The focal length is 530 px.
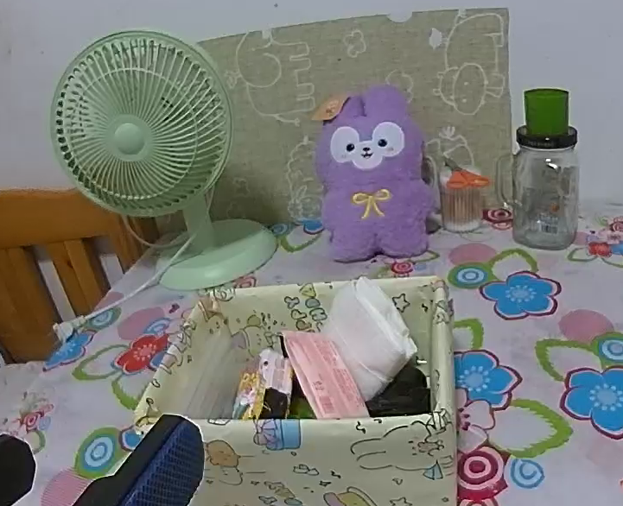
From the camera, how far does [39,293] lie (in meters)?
0.968

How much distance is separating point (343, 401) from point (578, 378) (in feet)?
0.674

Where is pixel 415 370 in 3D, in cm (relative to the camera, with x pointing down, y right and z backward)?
(9.3, 8.0, -40.5)

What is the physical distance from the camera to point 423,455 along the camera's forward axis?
27.8 cm

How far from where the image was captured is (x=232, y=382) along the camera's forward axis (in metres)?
0.428

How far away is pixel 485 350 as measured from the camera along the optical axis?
45.3 centimetres

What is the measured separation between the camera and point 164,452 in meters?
0.098

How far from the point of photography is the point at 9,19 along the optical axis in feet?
2.445

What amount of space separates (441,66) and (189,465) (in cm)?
65.4

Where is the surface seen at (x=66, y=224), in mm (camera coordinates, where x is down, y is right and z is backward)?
(-51, -430, -856)

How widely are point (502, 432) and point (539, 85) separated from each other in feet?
1.577

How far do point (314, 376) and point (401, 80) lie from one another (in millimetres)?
470

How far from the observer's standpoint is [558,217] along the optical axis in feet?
1.866

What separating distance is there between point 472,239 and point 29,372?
671 millimetres

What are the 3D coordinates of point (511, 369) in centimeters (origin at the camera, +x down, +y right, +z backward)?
(10.0, 16.8, -42.3)

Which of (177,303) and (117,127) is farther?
(177,303)

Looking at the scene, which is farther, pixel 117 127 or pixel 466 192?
pixel 466 192

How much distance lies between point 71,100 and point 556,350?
56.3 cm

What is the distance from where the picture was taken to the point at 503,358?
1.435 ft

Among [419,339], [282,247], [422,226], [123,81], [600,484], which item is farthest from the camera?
[282,247]

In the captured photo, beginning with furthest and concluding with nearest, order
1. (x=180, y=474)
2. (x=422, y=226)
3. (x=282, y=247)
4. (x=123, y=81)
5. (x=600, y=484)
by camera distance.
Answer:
(x=282, y=247) → (x=422, y=226) → (x=123, y=81) → (x=600, y=484) → (x=180, y=474)

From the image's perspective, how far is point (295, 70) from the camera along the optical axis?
0.703 m

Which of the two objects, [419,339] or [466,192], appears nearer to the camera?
[419,339]
